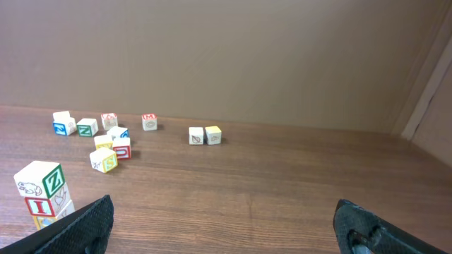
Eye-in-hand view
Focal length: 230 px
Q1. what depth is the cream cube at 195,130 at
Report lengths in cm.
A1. Close to 50.3 cm.

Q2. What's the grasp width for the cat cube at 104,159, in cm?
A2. It measures about 4.1 cm.

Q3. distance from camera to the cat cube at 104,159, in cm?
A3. I'd estimate 38.4 cm.

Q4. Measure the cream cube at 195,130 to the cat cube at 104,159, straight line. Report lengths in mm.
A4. approx 189 mm

